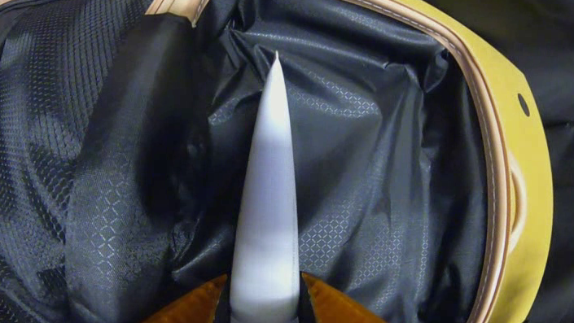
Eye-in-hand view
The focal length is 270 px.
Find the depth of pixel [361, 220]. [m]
0.17 meters
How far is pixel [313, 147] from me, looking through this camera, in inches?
7 inches
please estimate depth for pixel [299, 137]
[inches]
7 inches
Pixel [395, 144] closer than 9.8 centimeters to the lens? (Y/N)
N
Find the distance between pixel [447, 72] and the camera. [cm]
18 centimeters
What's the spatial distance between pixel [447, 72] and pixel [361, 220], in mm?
158 millimeters
